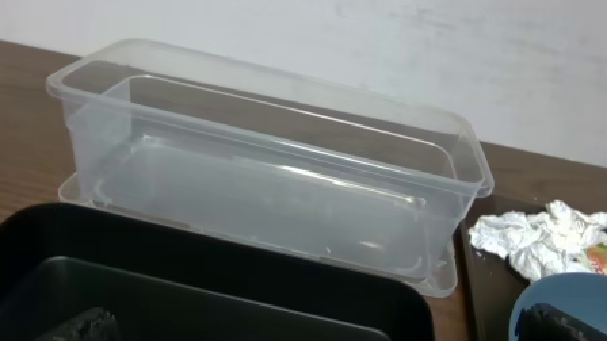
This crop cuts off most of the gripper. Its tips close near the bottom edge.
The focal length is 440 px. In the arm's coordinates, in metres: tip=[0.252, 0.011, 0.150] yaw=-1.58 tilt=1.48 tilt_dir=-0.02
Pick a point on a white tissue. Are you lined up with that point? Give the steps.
White tissue: at (543, 240)
Going straight down, the gripper lands: below the picture
Gap right in the picture ~ 0.242 m
Gap up in the picture ~ 0.249 m
Picture right, in the arm's axes = (cos(yaw), sin(yaw)) = (cos(-1.58), sin(-1.58)) = (-0.009, -1.000)
Picture up, in the arm's axes = (-sin(yaw), cos(yaw)) = (1.000, -0.009)
Move = gap right * picture right + gap up * picture up = 0.242 * (-0.009, -1.000) + 0.249 * (1.000, -0.009) = (0.247, -0.244) m
Goal = tip + move = (0.252, 0.011) + (0.247, -0.244) = (0.499, -0.233) m
Distance to move = sqrt(0.247**2 + (-0.244)**2) = 0.347 m
Lined up (within 0.02 m)? 0.347 >= 0.02, so no
